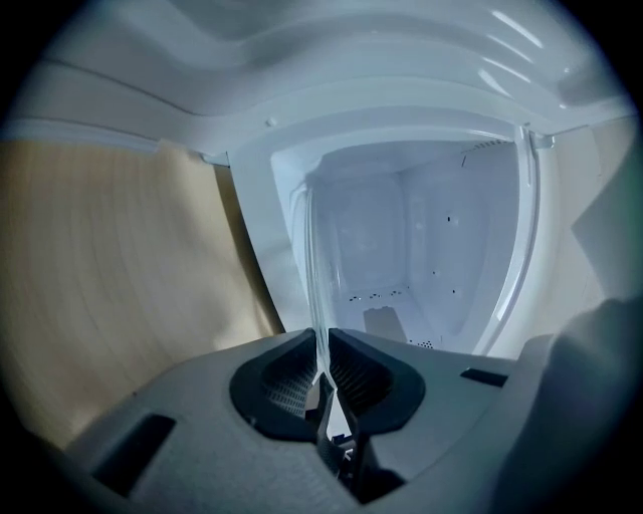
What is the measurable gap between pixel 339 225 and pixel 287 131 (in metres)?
0.277

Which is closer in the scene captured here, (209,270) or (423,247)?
(209,270)

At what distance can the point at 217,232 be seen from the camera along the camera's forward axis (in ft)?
0.299

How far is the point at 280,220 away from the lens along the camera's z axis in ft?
0.285

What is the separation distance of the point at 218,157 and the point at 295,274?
0.086m

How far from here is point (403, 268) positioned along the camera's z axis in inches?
13.61

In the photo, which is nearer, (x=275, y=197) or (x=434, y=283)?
(x=275, y=197)

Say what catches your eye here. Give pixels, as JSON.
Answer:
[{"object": "clear glass turntable plate", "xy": [312, 262]}]

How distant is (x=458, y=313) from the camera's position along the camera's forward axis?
0.162 m

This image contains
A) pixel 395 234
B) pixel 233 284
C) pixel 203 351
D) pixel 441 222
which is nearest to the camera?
pixel 203 351

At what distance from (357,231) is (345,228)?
0.092ft

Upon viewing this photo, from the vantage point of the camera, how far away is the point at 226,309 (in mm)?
91

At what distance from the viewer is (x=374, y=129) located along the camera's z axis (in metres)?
0.063

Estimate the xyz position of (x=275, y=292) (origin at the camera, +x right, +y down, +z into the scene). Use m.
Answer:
(-0.034, 0.028, 0.106)

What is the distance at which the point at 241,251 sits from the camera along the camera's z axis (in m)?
0.113

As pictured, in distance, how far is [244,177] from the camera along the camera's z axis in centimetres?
7.8

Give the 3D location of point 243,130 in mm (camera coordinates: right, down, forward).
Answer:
(-35, -56, 52)

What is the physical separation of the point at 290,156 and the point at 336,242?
0.886 ft
